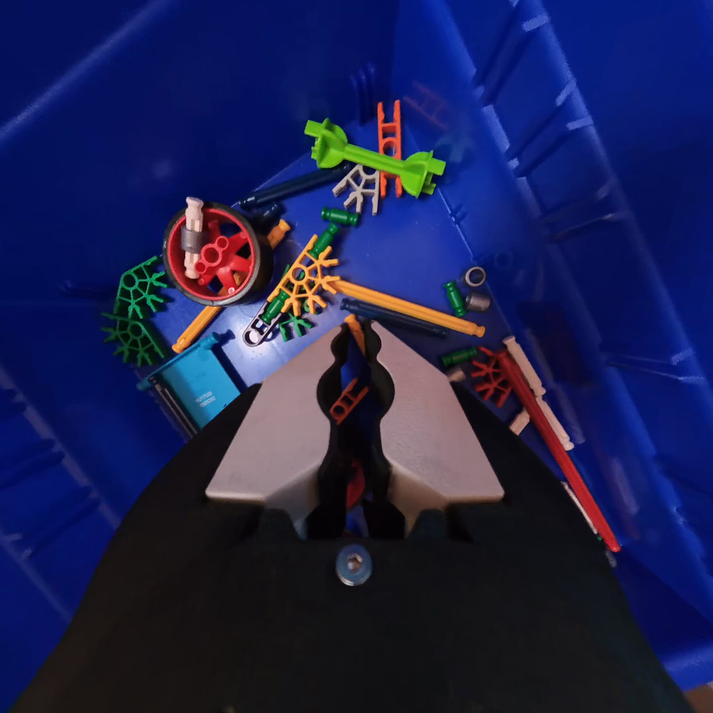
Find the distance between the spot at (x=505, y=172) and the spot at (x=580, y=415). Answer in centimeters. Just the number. 10.7
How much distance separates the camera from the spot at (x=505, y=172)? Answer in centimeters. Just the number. 9.8
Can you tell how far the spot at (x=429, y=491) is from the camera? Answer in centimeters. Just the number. 6.4
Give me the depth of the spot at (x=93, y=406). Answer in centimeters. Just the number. 13.6
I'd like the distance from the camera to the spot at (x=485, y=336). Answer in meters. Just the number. 0.151
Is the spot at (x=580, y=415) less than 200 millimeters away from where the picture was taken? yes
